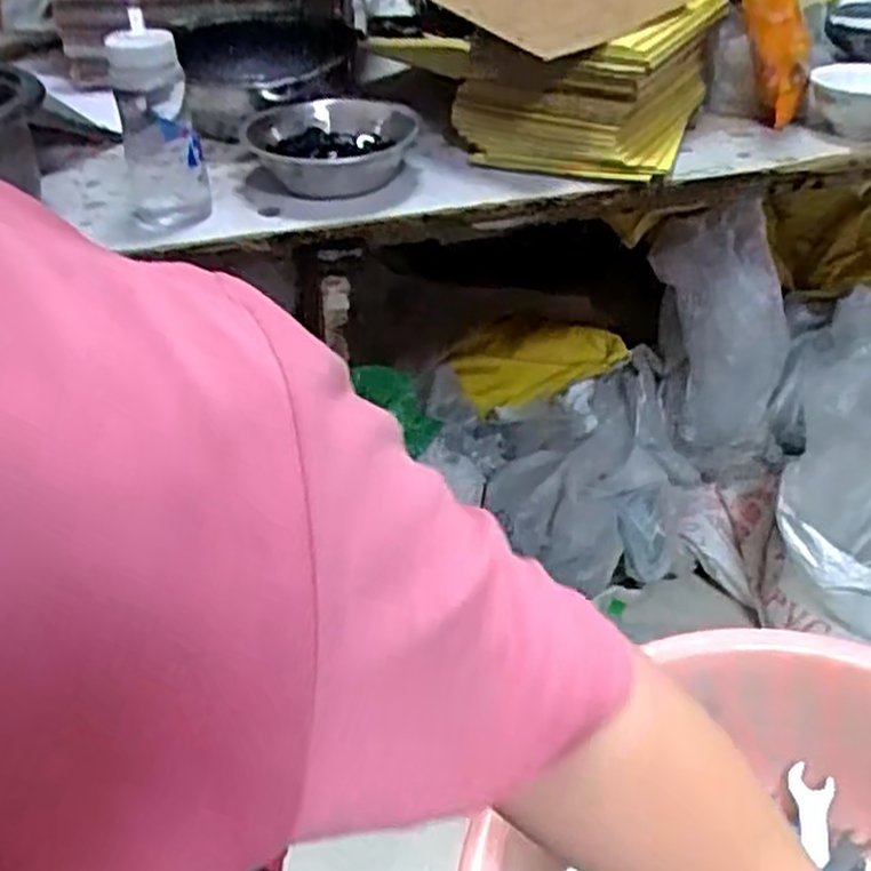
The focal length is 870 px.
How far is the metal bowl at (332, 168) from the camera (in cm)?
93.7
